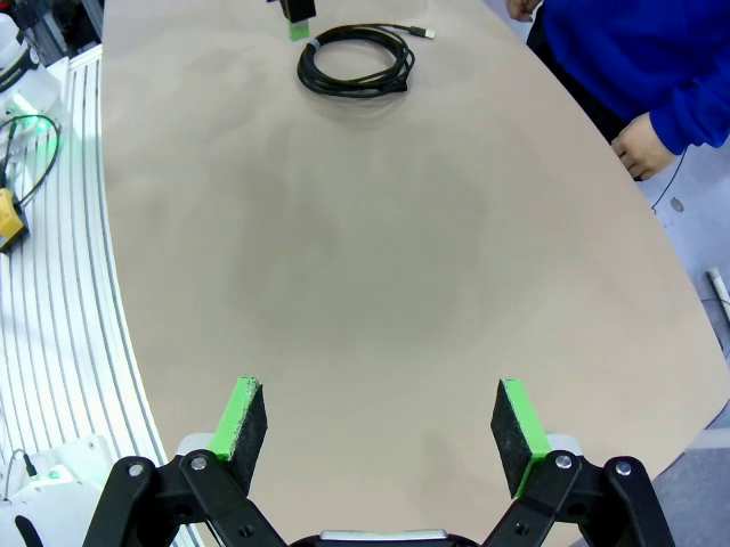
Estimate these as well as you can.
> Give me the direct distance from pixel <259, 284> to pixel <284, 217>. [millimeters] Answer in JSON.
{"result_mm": 72}
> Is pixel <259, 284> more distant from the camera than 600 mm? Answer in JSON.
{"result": false}
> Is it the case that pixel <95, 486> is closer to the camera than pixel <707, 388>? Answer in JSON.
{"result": false}
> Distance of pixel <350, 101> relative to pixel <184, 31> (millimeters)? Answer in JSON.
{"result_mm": 306}
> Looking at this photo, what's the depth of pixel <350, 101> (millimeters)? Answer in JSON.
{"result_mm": 450}
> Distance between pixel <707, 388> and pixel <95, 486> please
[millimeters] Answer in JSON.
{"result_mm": 774}
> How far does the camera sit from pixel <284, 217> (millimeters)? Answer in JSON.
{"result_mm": 397}
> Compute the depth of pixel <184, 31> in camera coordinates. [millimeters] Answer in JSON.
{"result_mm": 496}
